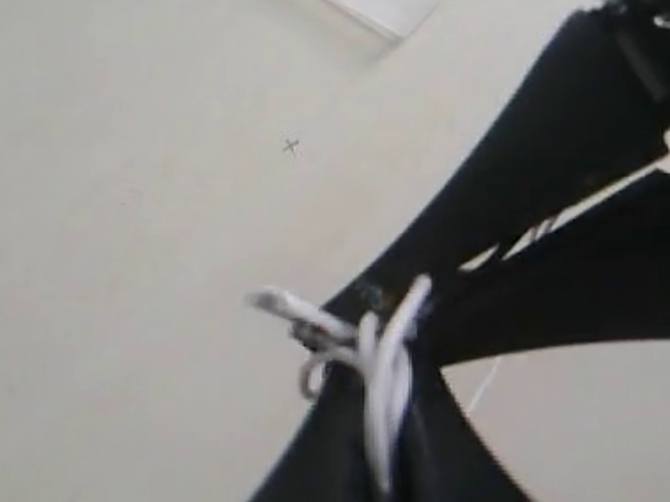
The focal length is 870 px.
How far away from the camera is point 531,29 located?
48.1cm

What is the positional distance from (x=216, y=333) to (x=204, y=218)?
6.1 cm

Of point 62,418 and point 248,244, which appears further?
point 248,244

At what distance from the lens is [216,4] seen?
0.49 meters

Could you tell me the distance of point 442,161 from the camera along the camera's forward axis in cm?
44.2

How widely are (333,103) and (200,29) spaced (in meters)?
0.09

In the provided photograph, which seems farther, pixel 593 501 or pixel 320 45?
pixel 320 45

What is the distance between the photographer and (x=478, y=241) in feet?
0.45

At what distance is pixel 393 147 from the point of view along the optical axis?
0.45 meters

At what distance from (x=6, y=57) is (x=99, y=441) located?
22.5cm

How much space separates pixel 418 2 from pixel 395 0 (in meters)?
0.01

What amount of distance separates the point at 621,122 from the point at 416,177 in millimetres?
305

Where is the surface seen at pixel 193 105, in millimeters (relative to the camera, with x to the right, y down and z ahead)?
(-75, -78, 461)

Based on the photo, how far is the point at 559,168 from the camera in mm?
135

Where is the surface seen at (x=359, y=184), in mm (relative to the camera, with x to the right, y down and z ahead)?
(12, -33, 437)

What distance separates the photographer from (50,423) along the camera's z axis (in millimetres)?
385

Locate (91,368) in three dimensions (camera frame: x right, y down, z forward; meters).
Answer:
(-0.108, 0.051, 0.396)

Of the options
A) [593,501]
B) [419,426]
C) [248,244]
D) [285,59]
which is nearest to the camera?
[419,426]

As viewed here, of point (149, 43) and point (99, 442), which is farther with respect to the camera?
point (149, 43)

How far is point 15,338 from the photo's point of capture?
15.87 inches

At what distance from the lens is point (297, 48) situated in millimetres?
478

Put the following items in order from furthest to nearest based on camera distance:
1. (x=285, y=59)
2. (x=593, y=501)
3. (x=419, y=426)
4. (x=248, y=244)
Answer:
(x=285, y=59)
(x=248, y=244)
(x=593, y=501)
(x=419, y=426)

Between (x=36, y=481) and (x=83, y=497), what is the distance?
0.071 feet
